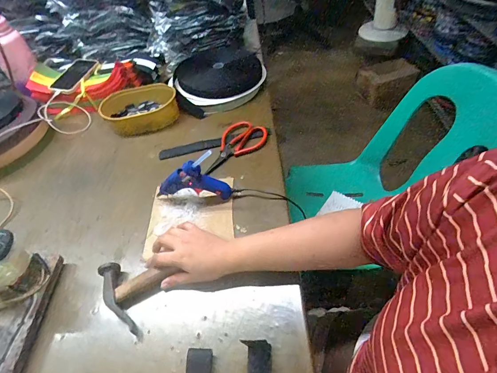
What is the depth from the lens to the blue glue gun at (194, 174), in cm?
57.0
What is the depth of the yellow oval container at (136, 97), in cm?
80.7
